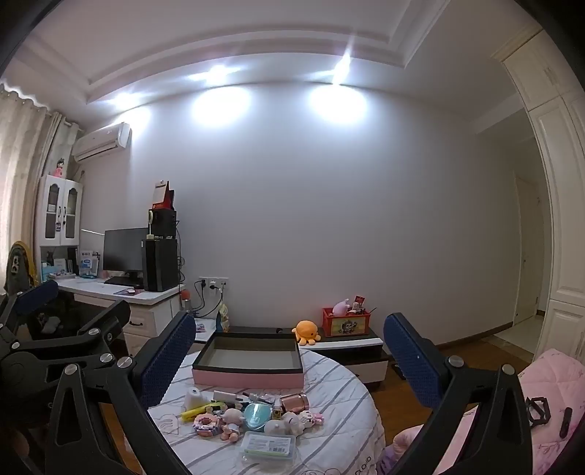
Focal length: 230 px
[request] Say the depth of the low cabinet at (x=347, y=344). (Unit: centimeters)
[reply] 136 centimeters
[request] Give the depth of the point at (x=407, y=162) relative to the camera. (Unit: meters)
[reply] 1.70 meters
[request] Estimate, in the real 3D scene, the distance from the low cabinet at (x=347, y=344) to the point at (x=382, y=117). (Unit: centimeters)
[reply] 194 centimeters
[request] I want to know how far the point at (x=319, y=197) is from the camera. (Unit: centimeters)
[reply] 169 centimeters
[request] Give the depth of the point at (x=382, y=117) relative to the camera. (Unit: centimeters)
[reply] 169 centimeters
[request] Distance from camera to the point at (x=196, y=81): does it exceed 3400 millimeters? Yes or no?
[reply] no
